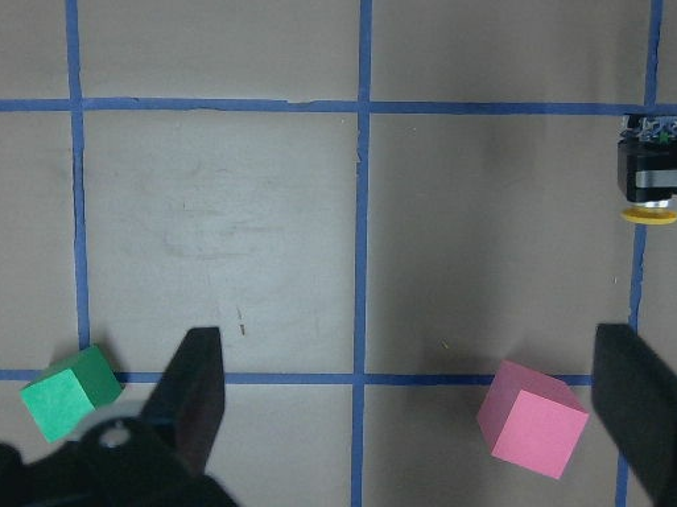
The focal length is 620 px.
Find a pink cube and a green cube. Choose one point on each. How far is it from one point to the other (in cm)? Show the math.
Pink cube: at (532, 420), depth ≈ 48.0 cm
Green cube: at (78, 384), depth ≈ 48.2 cm
Gap in the image plane ≈ 35.6 cm
Depth gap = 48.2 − 48.0 = 0.2 cm
Straight-line distance = √(gap in the image plane² + depth gap²) = √(35.6² + 0.2²) = 35.6 cm
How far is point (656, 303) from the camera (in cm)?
53.4
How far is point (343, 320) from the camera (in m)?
0.532
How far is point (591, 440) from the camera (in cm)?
54.8
